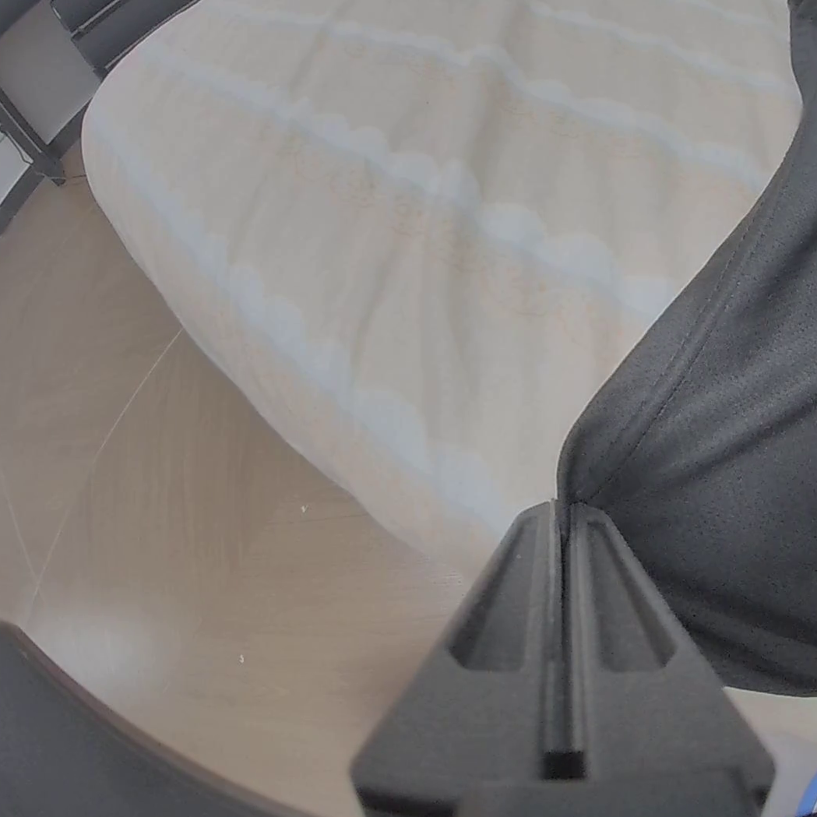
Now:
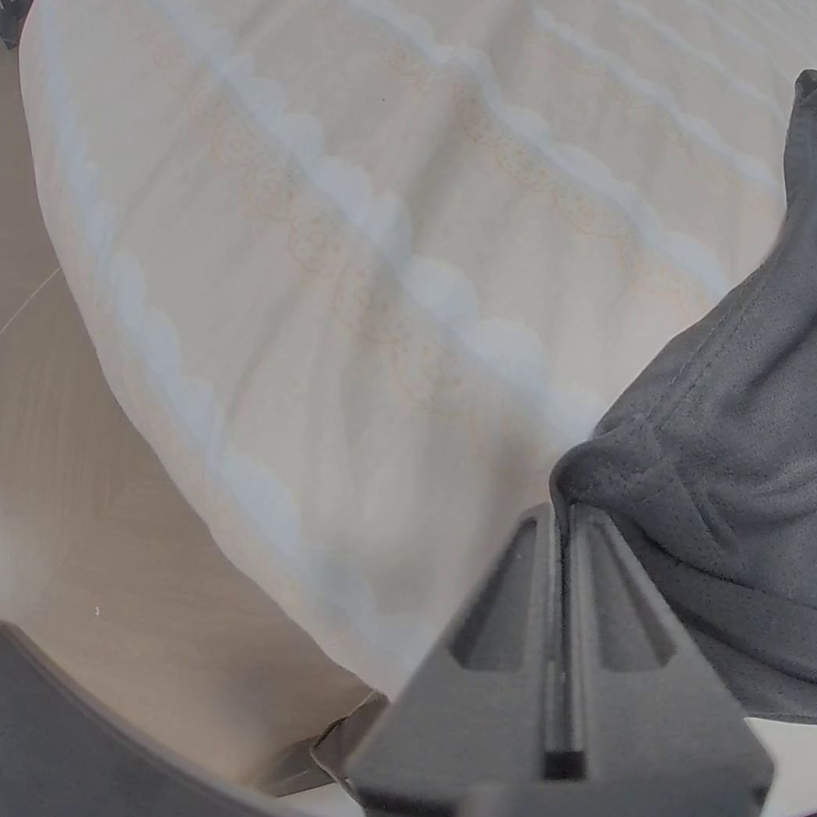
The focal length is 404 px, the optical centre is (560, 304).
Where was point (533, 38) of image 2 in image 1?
[537, 26]
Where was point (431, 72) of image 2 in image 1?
[460, 72]
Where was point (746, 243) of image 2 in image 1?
[771, 139]
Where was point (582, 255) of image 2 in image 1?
[625, 174]
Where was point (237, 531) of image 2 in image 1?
[370, 461]
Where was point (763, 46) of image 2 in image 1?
out of view
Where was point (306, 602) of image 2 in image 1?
[438, 512]
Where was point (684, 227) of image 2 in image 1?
[710, 137]
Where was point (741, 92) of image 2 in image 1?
[734, 21]
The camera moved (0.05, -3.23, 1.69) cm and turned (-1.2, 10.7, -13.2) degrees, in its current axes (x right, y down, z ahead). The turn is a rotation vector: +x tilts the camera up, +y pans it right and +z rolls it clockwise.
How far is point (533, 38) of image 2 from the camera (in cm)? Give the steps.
In image 1: (537, 26)
Lens distortion: too large to triangulate
Depth ≈ 17.9 cm
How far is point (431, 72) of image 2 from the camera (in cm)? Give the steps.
In image 1: (460, 72)
Lens distortion: too large to triangulate
Depth ≈ 14.9 cm
